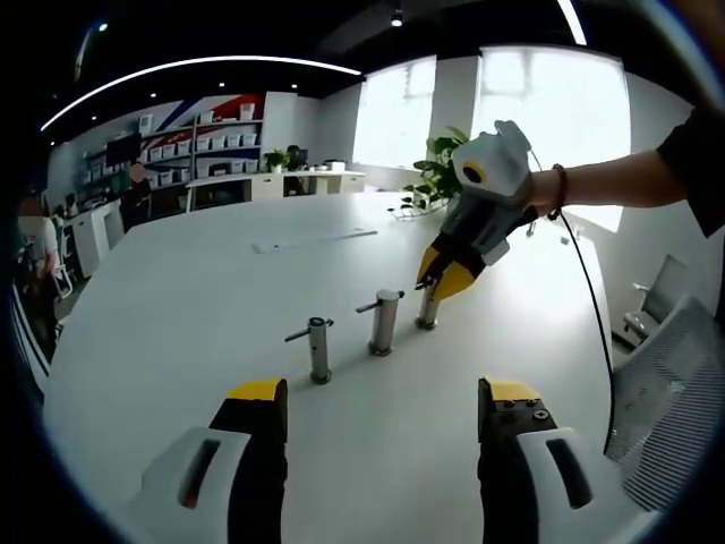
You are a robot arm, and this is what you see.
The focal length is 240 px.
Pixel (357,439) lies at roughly 14.7 cm from the camera.
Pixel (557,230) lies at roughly 122.4 cm from the camera.
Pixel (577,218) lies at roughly 165.4 cm from the camera.
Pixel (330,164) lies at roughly 372.3 cm from the camera.
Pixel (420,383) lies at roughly 20.1 cm from the camera.
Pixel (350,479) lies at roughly 11.6 cm from the camera.
